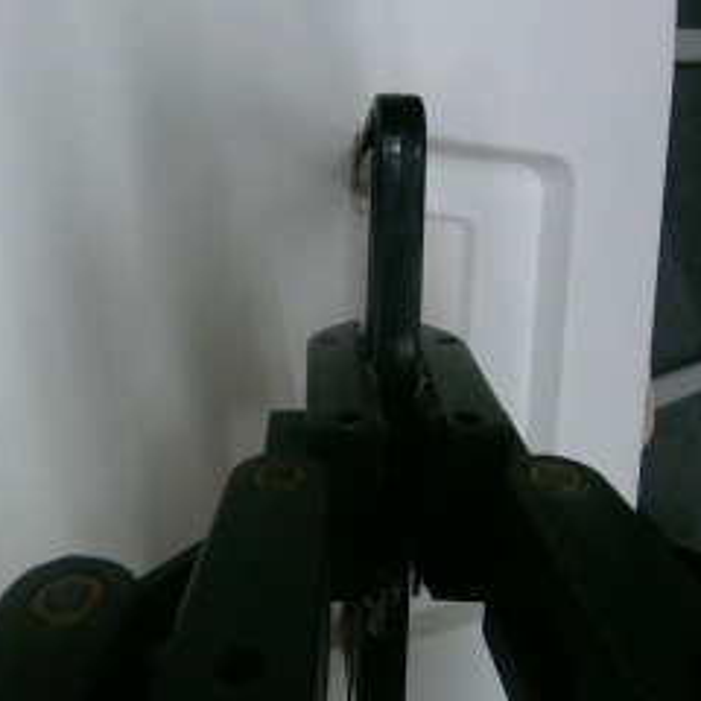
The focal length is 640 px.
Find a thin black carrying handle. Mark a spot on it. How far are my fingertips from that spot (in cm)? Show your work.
Where the fingertips would meet: at (367, 386), depth ≈ 11.2 cm
Thin black carrying handle: at (392, 135), depth ≈ 8.7 cm
Forward = object depth - fingertip depth = 8.7 - 11.2 = -2.5 cm
Right of the fingertips ≈ 0.2 cm
Down from the fingertips ≈ -3.6 cm
Straight-line distance = sqrt(forward^2 + right^2 + down^2) = sqrt((-2.5)^2 + 0.2^2 + (-3.6)^2) = 4.4 cm
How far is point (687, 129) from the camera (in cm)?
141.5
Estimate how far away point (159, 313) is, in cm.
17.0
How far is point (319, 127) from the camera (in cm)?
17.8
